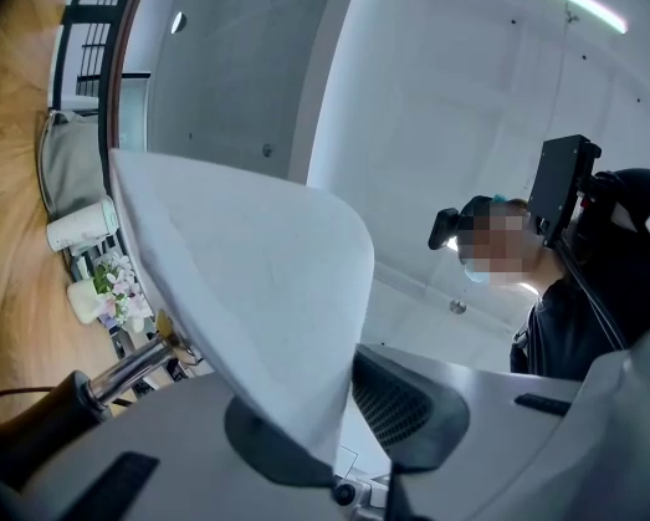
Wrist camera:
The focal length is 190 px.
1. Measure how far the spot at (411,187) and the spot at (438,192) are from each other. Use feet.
1.1 ft
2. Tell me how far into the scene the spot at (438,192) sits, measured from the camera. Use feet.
6.5 ft
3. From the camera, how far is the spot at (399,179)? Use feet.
7.1 ft
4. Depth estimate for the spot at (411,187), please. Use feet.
7.0 ft
